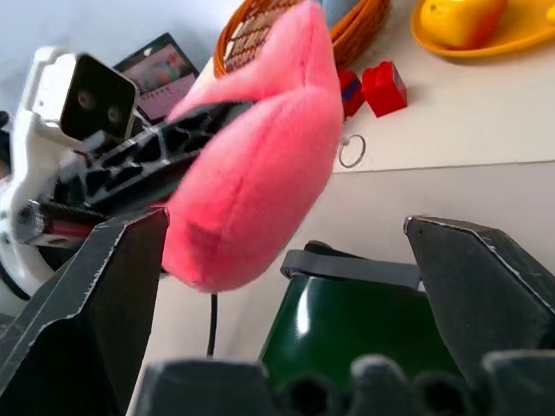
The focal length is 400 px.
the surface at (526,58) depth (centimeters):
33
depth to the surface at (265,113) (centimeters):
11
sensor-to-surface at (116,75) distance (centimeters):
18
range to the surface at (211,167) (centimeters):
11
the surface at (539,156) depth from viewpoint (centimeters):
28
